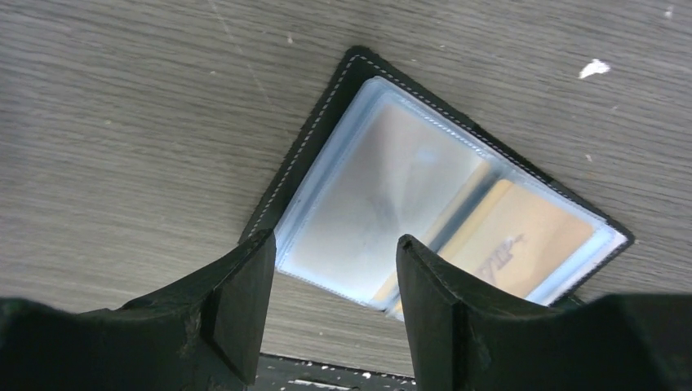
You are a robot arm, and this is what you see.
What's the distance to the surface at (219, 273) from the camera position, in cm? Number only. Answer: 10
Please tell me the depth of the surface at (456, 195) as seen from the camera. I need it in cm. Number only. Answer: 15
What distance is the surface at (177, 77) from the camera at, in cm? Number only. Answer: 14
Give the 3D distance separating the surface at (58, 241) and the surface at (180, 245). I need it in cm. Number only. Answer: 6
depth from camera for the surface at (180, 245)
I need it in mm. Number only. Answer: 176
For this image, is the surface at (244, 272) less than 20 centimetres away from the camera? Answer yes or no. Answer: yes
